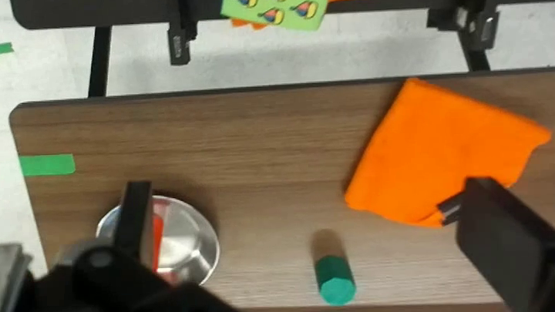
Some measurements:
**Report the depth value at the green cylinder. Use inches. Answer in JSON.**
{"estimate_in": 24.7}

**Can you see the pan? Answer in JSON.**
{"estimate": true}

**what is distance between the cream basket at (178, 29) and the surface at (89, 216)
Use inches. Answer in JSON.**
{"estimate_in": null}

